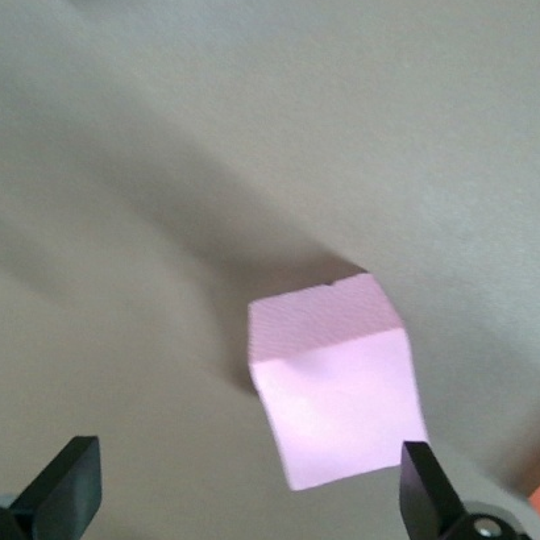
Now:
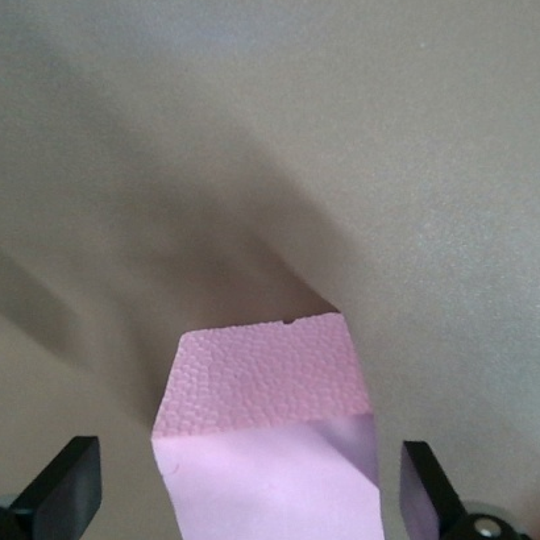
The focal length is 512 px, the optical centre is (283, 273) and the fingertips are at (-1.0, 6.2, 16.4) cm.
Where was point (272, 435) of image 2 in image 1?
[334, 352]
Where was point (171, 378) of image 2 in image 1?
[251, 330]
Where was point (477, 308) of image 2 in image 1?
[473, 257]
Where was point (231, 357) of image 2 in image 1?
[292, 311]
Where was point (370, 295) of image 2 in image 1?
[390, 256]
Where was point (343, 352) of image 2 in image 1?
[375, 296]
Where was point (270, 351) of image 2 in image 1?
[321, 303]
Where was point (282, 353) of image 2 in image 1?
[330, 303]
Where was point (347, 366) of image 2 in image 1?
[380, 304]
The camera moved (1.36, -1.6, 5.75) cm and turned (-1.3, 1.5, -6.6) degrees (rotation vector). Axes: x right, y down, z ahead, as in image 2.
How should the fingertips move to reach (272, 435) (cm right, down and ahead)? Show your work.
In image 1: (334, 352)
Lens distortion: small
Corrected for the turn = (334, 352) rotated by (1.3, -1.5, 6.6) degrees = (312, 345)
Disparity in y = 345 - 435 = -90 px
Pixels from centre = 345 - 273 = 72 px
Depth = (focal length * move down - pixels from centre * move ahead) / disparity = (512 * (-1.6) - 72 * 5.75) / (-90) = (-819.2 - 414) / (-90) = -1233.2 / (-90) = 13.7 cm
Right of the camera = (x - centre x) * depth / focal length = (272 - 283) * 13.7 / 512 = -0.3 cm
Down from the camera = (y - centre y) * depth / focal length = (435 - 273) * 13.7 / 512 = 4.3 cm
From the fingertips = (right, down, depth) - fingertips = (-0.3, 4.3, 13.7) - (-1.0, 6.2, 16.4) = (0.7, -1.9, -2.7) cm
If I closed now, would that point be between the fingertips? no
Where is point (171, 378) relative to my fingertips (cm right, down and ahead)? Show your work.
In image 1: (251, 330)
Lens distortion: small
Corrected for the turn = (251, 330) rotated by (1.3, -1.5, 6.6) degrees = (232, 314)
Disparity in y = 314 - 378 = -64 px
Pixels from centre = 314 - 273 = 41 px
Depth = (focal length * move down - pixels from centre * move ahead) / disparity = (512 * (-1.6) - 41 * 5.75) / (-64) = (-819.2 - 235.75) / (-64) = -1054.95 / (-64) = 16.5 cm
Right of the camera = (x - centre x) * depth / focal length = (171 - 283) * 16.5 / 512 = -3.6 cm
Down from the camera = (y - centre y) * depth / focal length = (378 - 273) * 16.5 / 512 = 3.4 cm
From the fingertips = (right, down, depth) - fingertips = (-3.6, 3.4, 16.5) - (-1.0, 6.2, 16.4) = (-2.6, -2.8, 0.1) cm
If I closed now, would that point be between the fingertips? no
